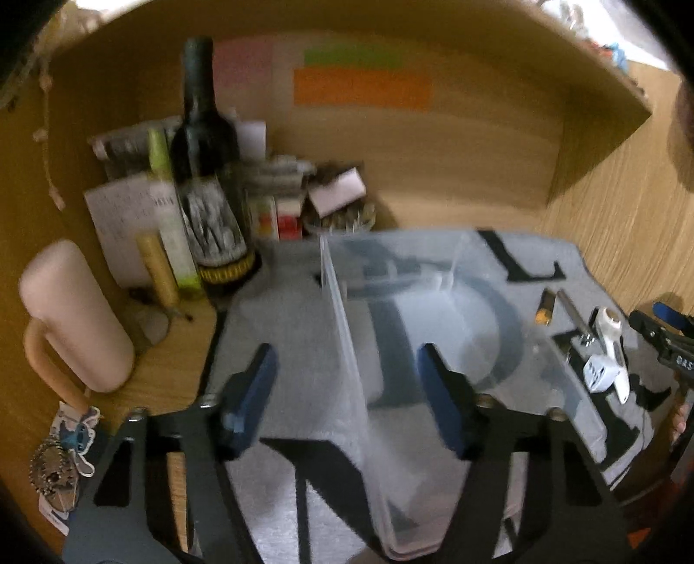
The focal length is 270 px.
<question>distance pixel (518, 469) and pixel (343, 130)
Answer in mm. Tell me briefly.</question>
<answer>approx 455 millimetres</answer>
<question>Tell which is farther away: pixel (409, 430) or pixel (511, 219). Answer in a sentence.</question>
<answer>It's pixel (511, 219).</answer>
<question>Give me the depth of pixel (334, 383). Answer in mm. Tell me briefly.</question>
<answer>Looks like 218 millimetres.</answer>
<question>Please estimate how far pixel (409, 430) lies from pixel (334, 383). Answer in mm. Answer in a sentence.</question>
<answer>The distance is about 76 millimetres.</answer>
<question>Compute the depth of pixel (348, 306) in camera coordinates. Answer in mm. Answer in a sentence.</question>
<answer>Its depth is about 291 millimetres.</answer>
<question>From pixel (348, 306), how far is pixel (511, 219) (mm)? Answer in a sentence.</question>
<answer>I get 423 millimetres.</answer>
